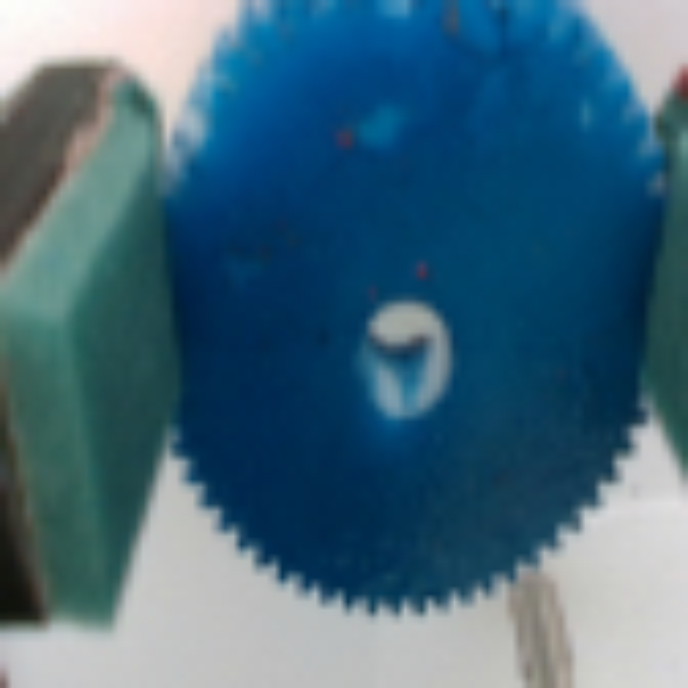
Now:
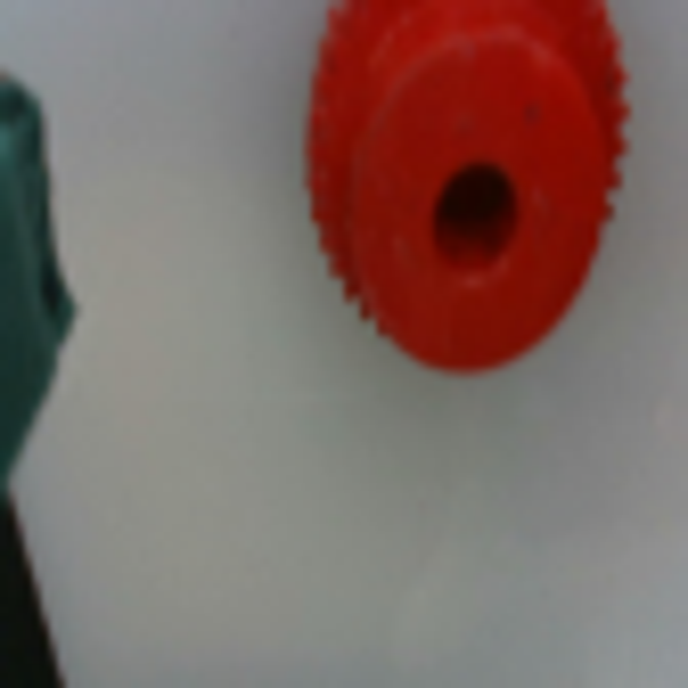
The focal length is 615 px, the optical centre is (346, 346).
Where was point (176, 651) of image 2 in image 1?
out of view
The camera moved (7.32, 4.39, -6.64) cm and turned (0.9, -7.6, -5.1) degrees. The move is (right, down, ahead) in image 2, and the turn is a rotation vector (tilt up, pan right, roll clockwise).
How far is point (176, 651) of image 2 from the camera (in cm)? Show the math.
Same point in image 1: out of view, so can't triangulate
Depth by eye: about 44.8 cm
